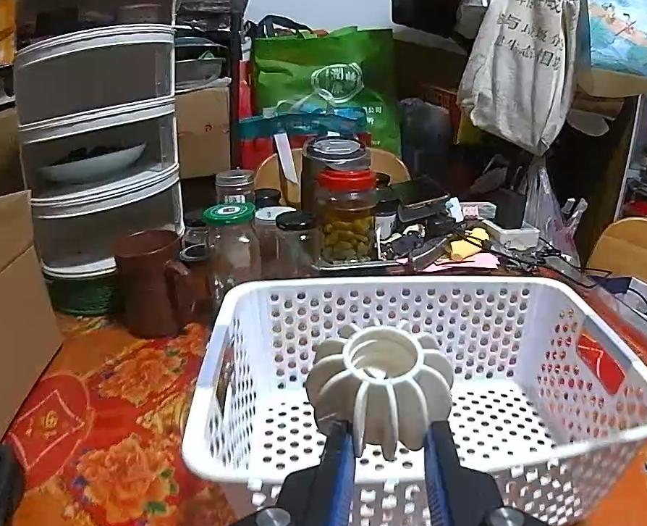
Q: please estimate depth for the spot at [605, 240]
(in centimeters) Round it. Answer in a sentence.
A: From the lens, the spot at [605, 240] is about 76 cm away.
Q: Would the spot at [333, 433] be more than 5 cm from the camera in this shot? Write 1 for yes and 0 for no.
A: 1
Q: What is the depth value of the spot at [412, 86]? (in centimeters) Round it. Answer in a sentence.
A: Looking through the camera, the spot at [412, 86] is about 127 cm away.
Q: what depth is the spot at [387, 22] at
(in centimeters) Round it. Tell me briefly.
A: The spot at [387, 22] is at a depth of 130 cm.
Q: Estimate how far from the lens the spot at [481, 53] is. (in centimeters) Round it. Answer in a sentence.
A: Along the camera's viewing axis, the spot at [481, 53] is 81 cm out.
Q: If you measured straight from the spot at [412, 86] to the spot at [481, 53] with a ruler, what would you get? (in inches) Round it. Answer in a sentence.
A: The estimated distance from the spot at [481, 53] to the spot at [412, 86] is 19 in.
